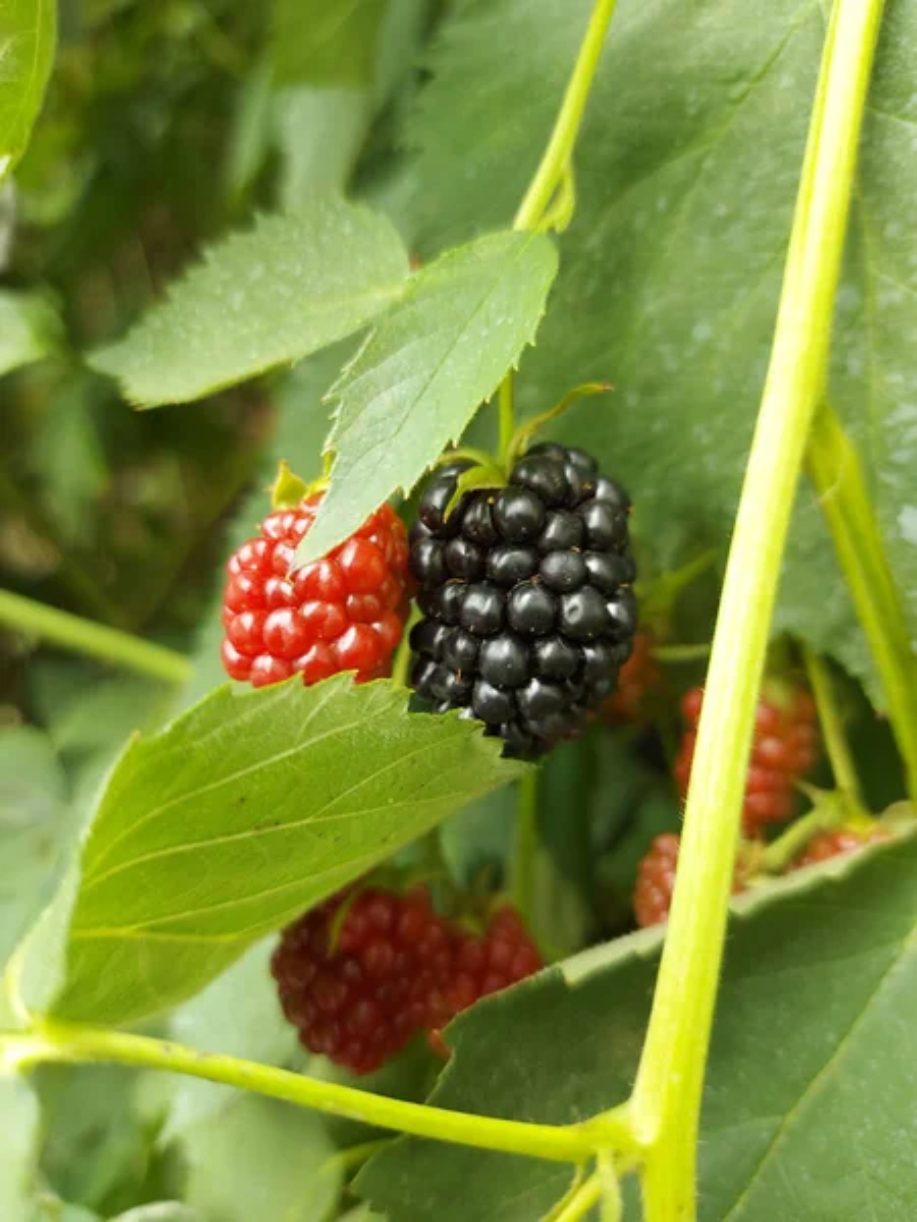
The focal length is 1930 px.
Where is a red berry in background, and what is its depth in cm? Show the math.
Location: (314, 601)
Endpoints: (223, 644), (406, 559)
Size in the image = √((406 − 223)² + (644 − 559)²) = 202 px
Real size ≈ 1.8 cm
Distance = focal length × real size ÷ size in the image = 1930 × 1.8 ÷ 202 = 17.2 cm
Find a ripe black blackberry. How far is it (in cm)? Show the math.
Location: (524, 597)
Endpoints: (508, 752), (545, 442)
Size in the image = √((545 − 508)² + (752 − 442)²) = 312 px
Real size ≈ 2.8 cm
Distance = focal length × real size ÷ size in the image = 1930 × 2.8 ÷ 312 = 17.3 cm
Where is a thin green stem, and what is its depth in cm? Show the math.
Location: (832, 728)
Endpoints: (807, 646), (856, 807)
Size in the image = √((856 − 807)² + (807 − 646)²) = 168 px
Real size ≈ 1.7 cm
Distance = focal length × real size ÷ size in the image = 1930 × 1.7 ÷ 168 = 19.5 cm
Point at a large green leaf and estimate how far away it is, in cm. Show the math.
Location: (241, 836)
Endpoints: (17, 978), (457, 717)
Size in the image = √((457 − 17)² + (978 − 717)²) = 512 px
Real size ≈ 4.2 cm
Distance = focal length × real size ÷ size in the image = 1930 × 4.2 ÷ 512 = 15.8 cm
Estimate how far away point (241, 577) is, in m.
0.17
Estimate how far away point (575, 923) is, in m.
0.23
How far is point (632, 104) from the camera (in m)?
0.19
